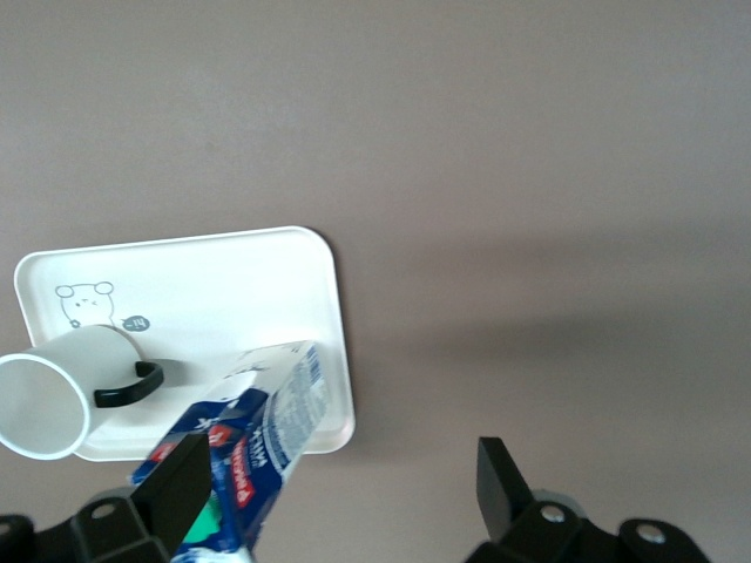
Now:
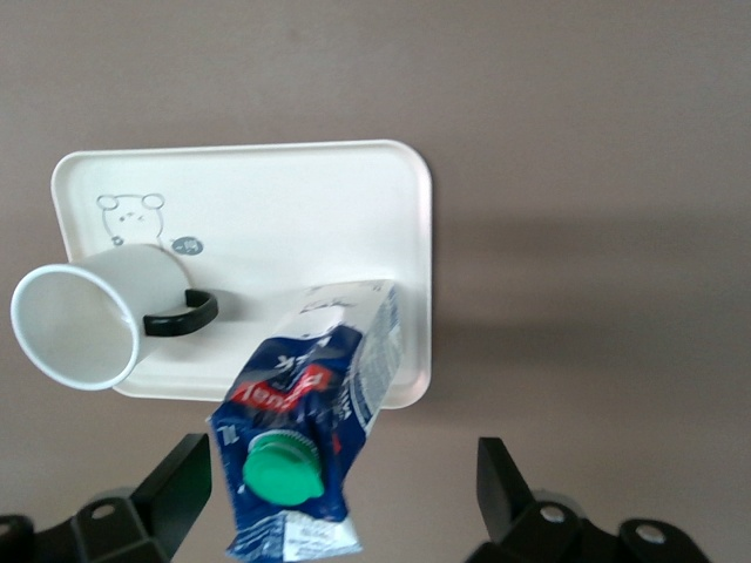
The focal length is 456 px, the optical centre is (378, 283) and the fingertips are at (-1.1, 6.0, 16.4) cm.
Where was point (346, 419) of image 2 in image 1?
[261, 466]
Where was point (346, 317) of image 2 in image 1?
[257, 380]
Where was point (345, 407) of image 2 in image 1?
[259, 457]
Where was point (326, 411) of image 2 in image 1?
[220, 463]
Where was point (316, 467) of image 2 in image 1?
[214, 510]
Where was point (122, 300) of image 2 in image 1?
[72, 379]
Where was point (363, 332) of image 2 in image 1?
[270, 392]
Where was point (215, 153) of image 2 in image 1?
[153, 245]
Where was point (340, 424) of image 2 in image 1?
[254, 471]
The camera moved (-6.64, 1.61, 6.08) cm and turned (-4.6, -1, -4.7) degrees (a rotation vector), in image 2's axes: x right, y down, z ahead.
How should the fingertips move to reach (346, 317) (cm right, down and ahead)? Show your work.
Same point in image 1: (257, 380)
Lens distortion: small
With the camera's turn undone = (257, 380) rotated by (4.6, 1, 4.7) degrees = (261, 332)
Shift in x = 261 − 346 = -85 px
Pixels from centre = 261 − 378 = -117 px
Depth = (focal length × move right − pixels from centre × move ahead) ÷ shift = (456 × (-6.64) − (-117) × 6.08) ÷ (-85) = (-3027.84 − (-711.36)) ÷ (-85) = -2316.48 ÷ (-85) = 27.3 cm
Right of the camera = (x − centre x) × depth ÷ focal length = (346 − 378) × 27.3 ÷ 456 = -1.9 cm
Down from the camera = (y − centre y) × depth ÷ focal length = (317 − 283) × 27.3 ÷ 456 = 2.0 cm
From the fingertips = (right, down, depth) − fingertips = (-1.9, 2.0, 27.3) − (-1.1, 6.0, 16.4) = (-0.8, -4.0, 10.9) cm
If I closed now, would that point be between the fingertips? no
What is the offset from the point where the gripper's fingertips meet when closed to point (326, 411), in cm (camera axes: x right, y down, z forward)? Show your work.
Same point in image 1: (220, 463)
Lens distortion: small
With the camera's turn undone = (220, 463) rotated by (4.6, 1, 4.7) degrees = (221, 408)
Shift in x = 221 − 326 = -105 px
Pixels from centre = 221 − 378 = -157 px
Depth = (focal length × move right − pixels from centre × move ahead) ÷ shift = (456 × (-6.64) − (-157) × 6.08) ÷ (-105) = (-3027.84 − (-954.56)) ÷ (-105) = -2073.28 ÷ (-105) = 19.7 cm
Right of the camera = (x − centre x) × depth ÷ focal length = (326 − 378) × 19.7 ÷ 456 = -2.2 cm
Down from the camera = (y − centre y) × depth ÷ focal length = (411 − 283) × 19.7 ÷ 456 = 5.5 cm
From the fingertips = (right, down, depth) − fingertips = (-2.2, 5.5, 19.7) − (-1.1, 6.0, 16.4) = (-1.1, -0.5, 3.3) cm
If I closed now, would that point be between the fingertips? no
